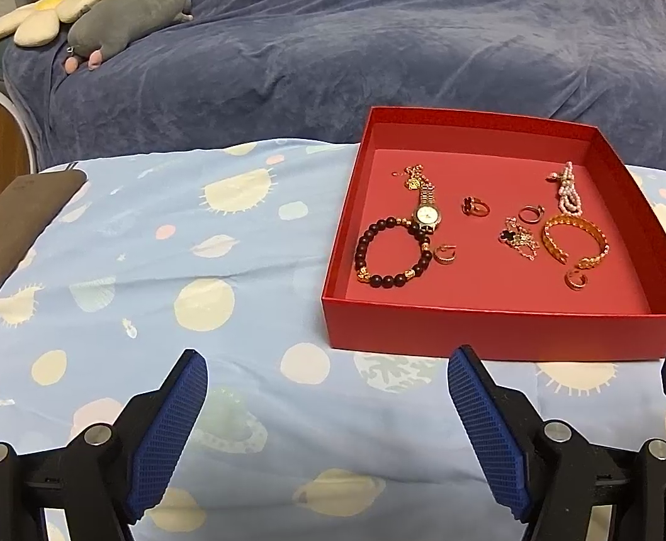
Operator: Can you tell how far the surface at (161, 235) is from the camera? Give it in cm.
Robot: 31.7 cm
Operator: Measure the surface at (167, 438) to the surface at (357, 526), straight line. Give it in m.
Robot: 0.130 m
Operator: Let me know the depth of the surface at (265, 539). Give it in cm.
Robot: 15.8 cm
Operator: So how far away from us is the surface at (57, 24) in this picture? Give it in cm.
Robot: 76.4 cm
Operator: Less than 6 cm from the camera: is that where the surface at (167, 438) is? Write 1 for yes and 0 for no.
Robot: 0
